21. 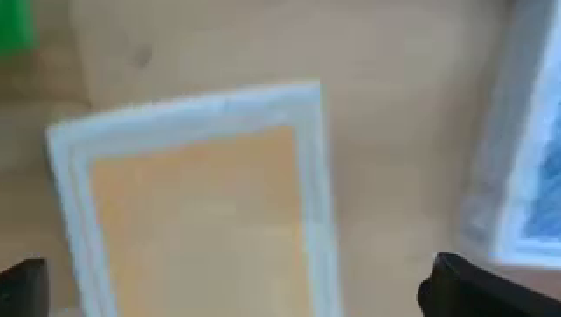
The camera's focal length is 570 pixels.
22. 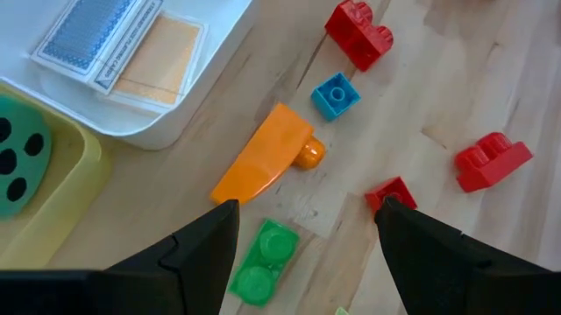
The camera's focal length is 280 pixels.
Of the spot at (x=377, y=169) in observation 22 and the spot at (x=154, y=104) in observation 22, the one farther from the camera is the spot at (x=377, y=169) in observation 22.
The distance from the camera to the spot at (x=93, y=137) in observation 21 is 5.0 inches.
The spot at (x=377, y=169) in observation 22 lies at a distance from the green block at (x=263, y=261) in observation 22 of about 5.5 inches.
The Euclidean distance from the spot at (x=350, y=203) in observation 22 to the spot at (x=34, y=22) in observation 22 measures 11.9 inches.
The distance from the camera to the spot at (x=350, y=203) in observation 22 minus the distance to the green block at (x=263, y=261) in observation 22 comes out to 2.1 inches.
